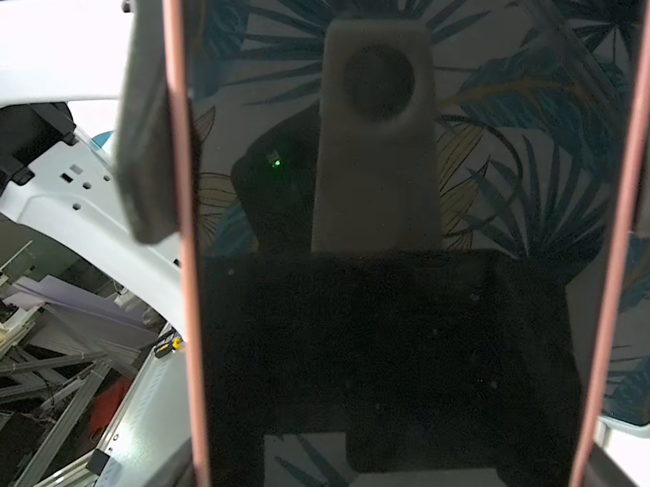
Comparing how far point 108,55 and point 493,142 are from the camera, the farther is point 108,55.
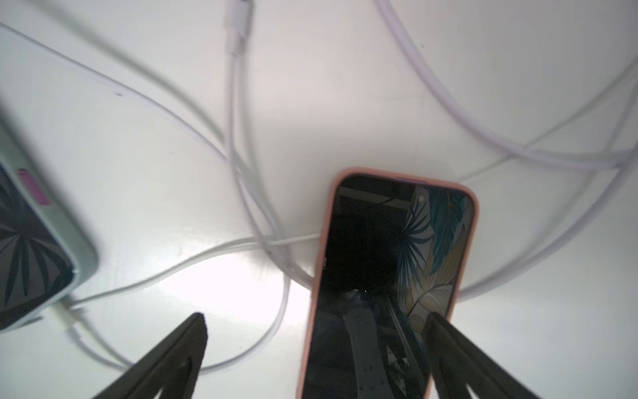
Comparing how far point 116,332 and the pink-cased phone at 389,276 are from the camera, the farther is point 116,332.
